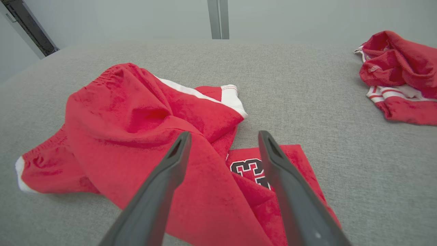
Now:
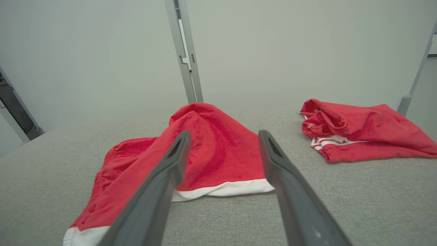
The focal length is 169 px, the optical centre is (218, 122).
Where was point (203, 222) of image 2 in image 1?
hidden
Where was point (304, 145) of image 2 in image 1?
[357, 94]
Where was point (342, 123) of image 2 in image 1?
[428, 69]
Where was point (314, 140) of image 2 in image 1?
[372, 90]
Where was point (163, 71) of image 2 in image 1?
out of view
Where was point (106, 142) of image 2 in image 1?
[114, 64]
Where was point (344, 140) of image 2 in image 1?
[416, 95]
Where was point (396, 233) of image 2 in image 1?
out of view
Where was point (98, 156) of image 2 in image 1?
hidden
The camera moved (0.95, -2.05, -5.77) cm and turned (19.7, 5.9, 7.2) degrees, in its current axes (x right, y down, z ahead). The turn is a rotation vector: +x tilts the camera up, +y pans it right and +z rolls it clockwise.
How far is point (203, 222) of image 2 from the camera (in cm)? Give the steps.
Match in image 1: hidden, so can't triangulate
Depth by eye ≈ 21.2 cm
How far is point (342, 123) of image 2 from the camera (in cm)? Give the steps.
Match in image 1: (428, 69)
Lens distortion: too large to triangulate
Depth by eye ≈ 26.7 cm
